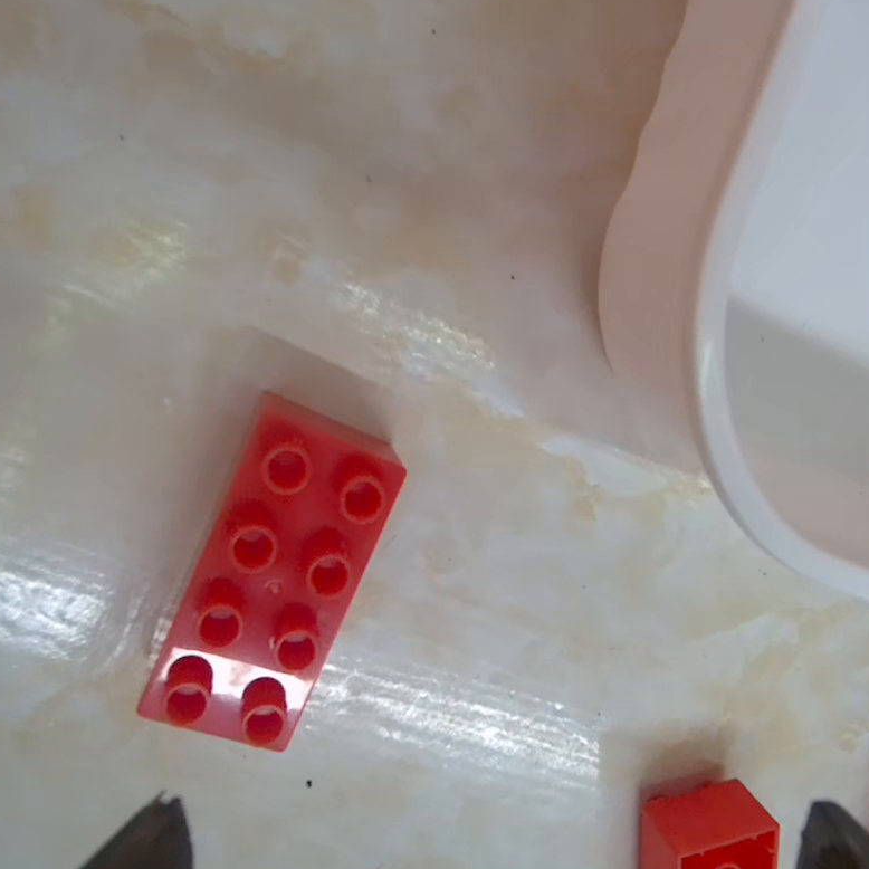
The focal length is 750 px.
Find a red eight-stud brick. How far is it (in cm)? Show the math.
Location: (275, 572)
Opposite edges: (212, 735), (339, 424)
Size in pixels = sqrt((339 - 212)^2 + (735 - 424)^2) = 336 px
Actual size ≈ 6.6 cm
Depth = focal length * actual size / size in pixels = 750 * 6.6 / 336 = 14.7 cm
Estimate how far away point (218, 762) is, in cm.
17.8
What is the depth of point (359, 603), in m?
0.18
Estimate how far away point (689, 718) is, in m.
0.22
